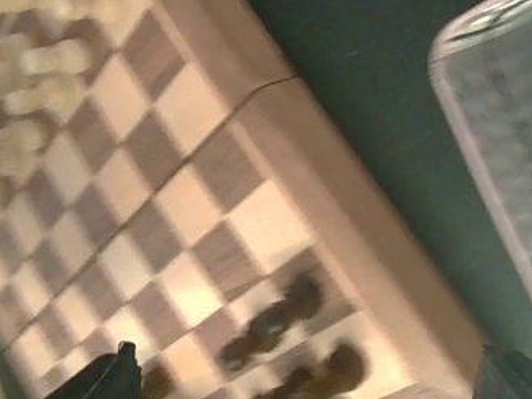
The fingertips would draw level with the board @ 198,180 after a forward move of 16 cm.
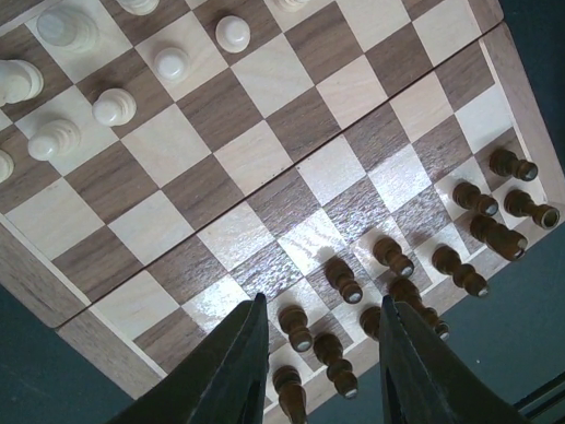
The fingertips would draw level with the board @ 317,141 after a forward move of 14 cm.
